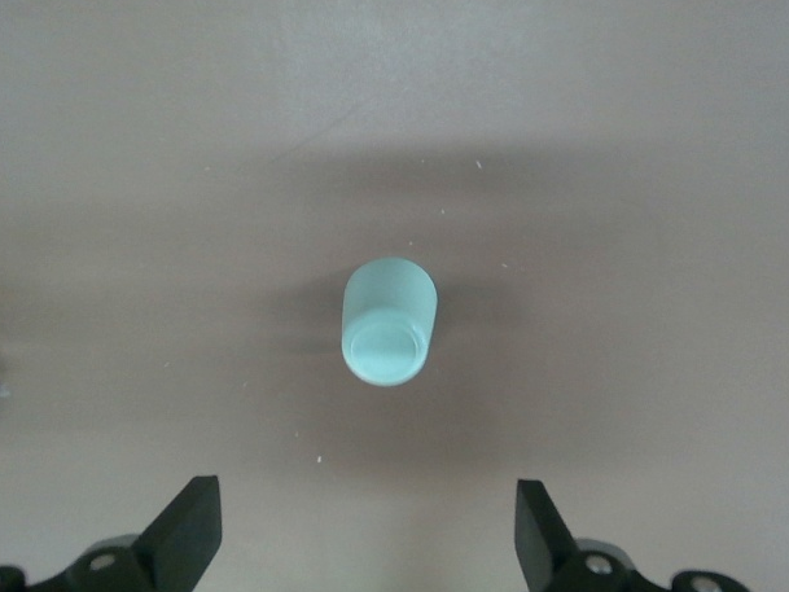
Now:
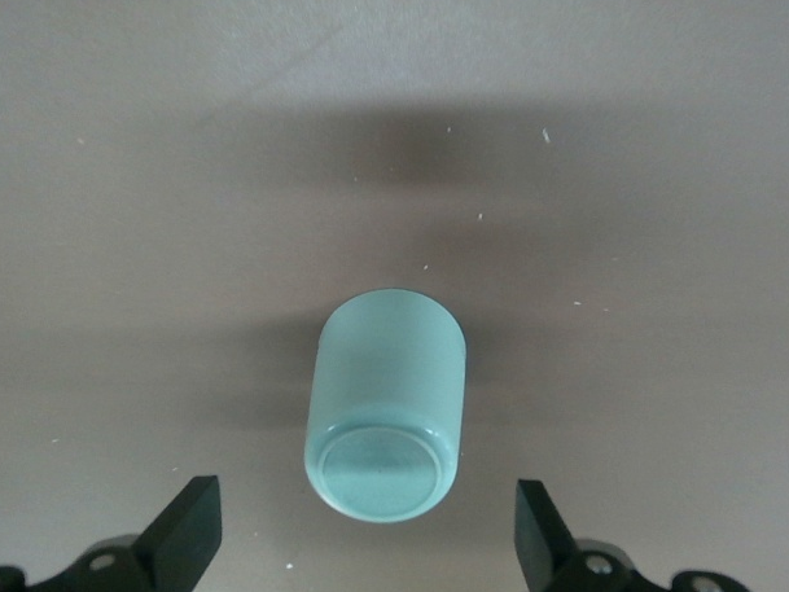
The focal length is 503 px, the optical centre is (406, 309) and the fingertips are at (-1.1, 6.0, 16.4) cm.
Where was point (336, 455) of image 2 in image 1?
[360, 339]
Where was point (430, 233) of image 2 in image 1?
[417, 224]
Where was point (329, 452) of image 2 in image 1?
[356, 338]
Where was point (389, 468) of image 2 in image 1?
[389, 349]
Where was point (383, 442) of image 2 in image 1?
[386, 332]
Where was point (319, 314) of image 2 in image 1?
[342, 274]
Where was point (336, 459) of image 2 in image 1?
[360, 342]
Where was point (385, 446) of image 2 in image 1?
[388, 335]
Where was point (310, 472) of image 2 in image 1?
[345, 351]
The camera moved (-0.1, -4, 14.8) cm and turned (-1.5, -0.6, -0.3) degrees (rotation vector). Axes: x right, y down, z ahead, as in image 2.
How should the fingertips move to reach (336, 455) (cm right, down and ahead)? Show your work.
Match in image 1: (360, 339)
Lens distortion: small
Without the rotation = (360, 339) rotated by (1.5, 0.6, 0.3) degrees = (365, 326)
Parallax in y = 326 - 455 = -129 px
Pixels from centre = 326 - 309 = 17 px
Depth = (focal length · move down - pixels from centre · move ahead) / parallax = (503 · (-4) - 17 · 14.8) / (-129) = (-2012 - 251.6) / (-129) = -2263.6 / (-129) = 17.5 cm
Right of the camera = (x - centre x) · depth / focal length = (336 - 406) · 17.5 / 503 = -2.4 cm
Down from the camera = (y - centre y) · depth / focal length = (455 - 309) · 17.5 / 503 = 5.1 cm
From the fingertips = (right, down, depth) - fingertips = (-2.4, 5.1, 17.5) - (-1.1, 6.0, 16.4) = (-1.3, -0.9, 1.1) cm
Would the fingertips close on that exact spot? maybe
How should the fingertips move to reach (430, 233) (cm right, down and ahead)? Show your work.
Match in image 1: (417, 224)
Lens distortion: small
Without the rotation = (417, 224) rotated by (1.5, 0.6, 0.3) degrees = (423, 210)
Parallax in y = 210 - 233 = -23 px
Pixels from centre = 210 - 309 = -99 px
Depth = (focal length · move down - pixels from centre · move ahead) / parallax = (503 · (-4) - (-99) · 14.8) / (-23) = (-2012 - (-1465.2)) / (-23) = -546.8 / (-23) = 23.8 cm
Right of the camera = (x - centre x) · depth / focal length = (430 - 406) · 23.8 / 503 = 1.1 cm
Down from the camera = (y - centre y) · depth / focal length = (233 - 309) · 23.8 / 503 = -3.6 cm
From the fingertips = (right, down, depth) - fingertips = (1.1, -3.6, 23.8) - (-1.1, 6.0, 16.4) = (2.2, -9.6, 7.4) cm
Would the fingertips close on that exact spot? no
